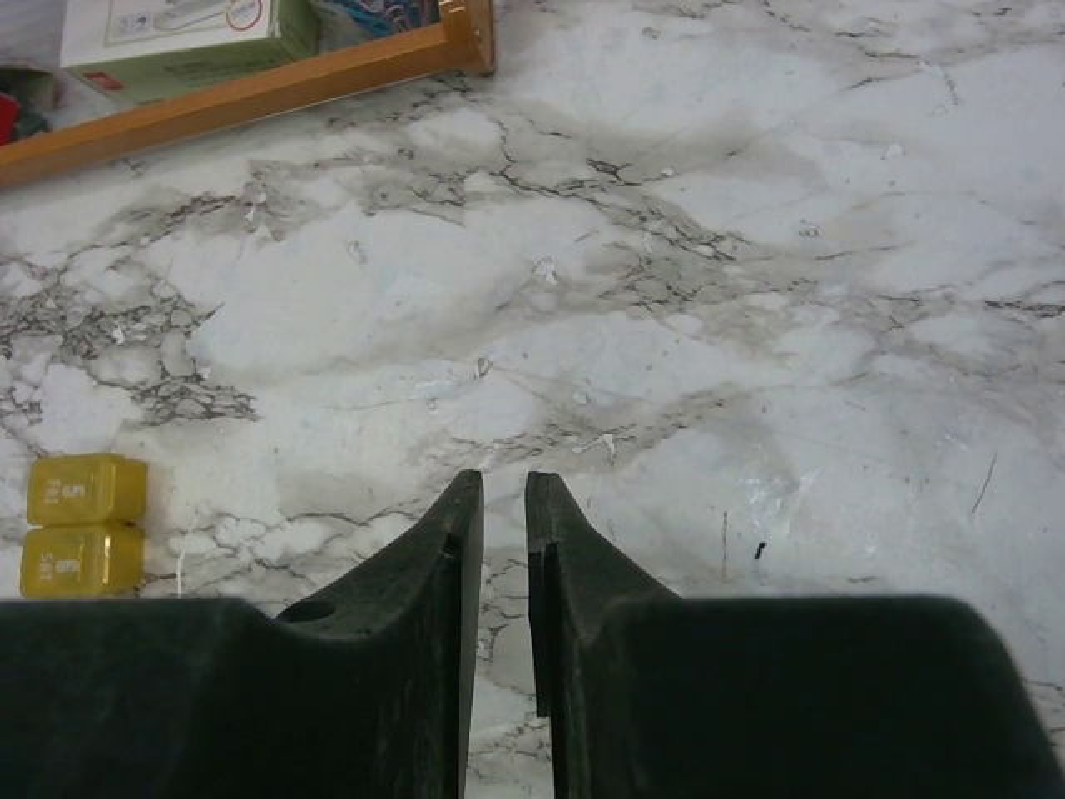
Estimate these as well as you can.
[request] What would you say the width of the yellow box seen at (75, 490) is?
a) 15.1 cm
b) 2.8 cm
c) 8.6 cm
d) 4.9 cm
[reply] b) 2.8 cm
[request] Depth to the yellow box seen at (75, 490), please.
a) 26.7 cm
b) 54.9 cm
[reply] a) 26.7 cm
